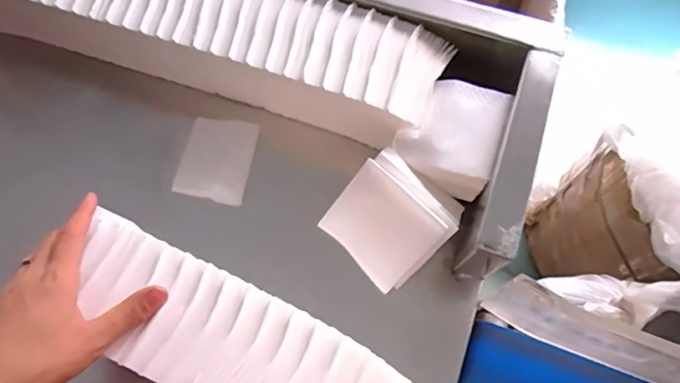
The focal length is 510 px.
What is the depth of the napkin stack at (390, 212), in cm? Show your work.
Opposite edges: (450, 195), (368, 277)
Actual size ≈ 11.0 cm
Size in pixels = √((450 − 368)² + (277 − 195)²) = 116 px
Depth = focal length × actual size ÷ size in pixels = 510 × 11.0 ÷ 116 = 48.4 cm
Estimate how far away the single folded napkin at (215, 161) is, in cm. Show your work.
Opposite edges: (234, 120), (213, 201)
Actual size ≈ 9.0 cm
Size in pixels = √((234 − 213)² + (201 − 120)²) = 84 px
Depth = focal length × actual size ÷ size in pixels = 510 × 9.0 ÷ 84 = 54.6 cm
